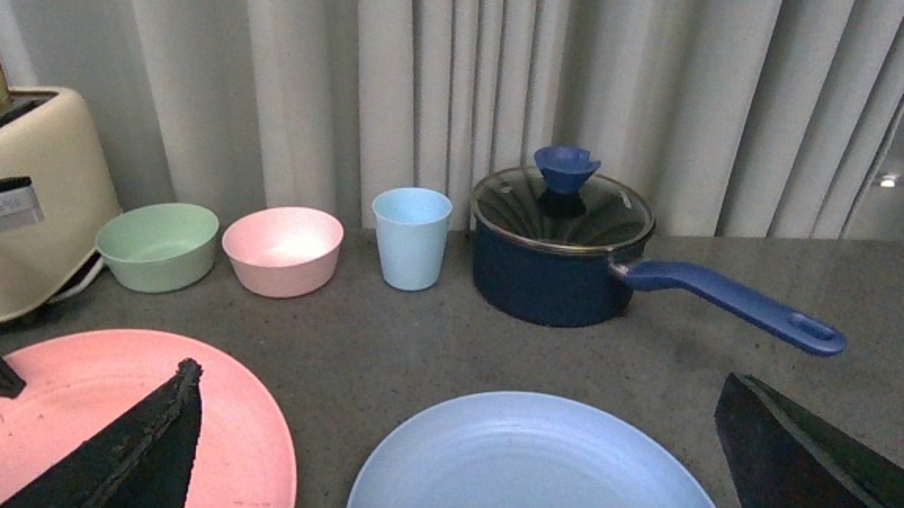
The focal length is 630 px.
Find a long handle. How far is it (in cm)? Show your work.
Location: (812, 336)
Opposite edges: (629, 263), (847, 342)
Size in the image = sqrt((847 - 629)^2 + (342 - 263)^2) = 232 px
Physical size ≈ 16.4 cm
Distance = focal length * physical size / size in the image = 630 * 16.4 / 232 = 44.5 cm
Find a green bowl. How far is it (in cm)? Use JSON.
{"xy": [137, 243], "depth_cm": 65.0}
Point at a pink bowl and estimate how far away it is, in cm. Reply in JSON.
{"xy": [282, 250], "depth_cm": 66.3}
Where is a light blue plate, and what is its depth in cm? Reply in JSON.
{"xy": [505, 505], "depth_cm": 39.7}
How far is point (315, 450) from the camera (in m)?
0.443
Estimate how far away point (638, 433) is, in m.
0.427
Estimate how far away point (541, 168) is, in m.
0.567
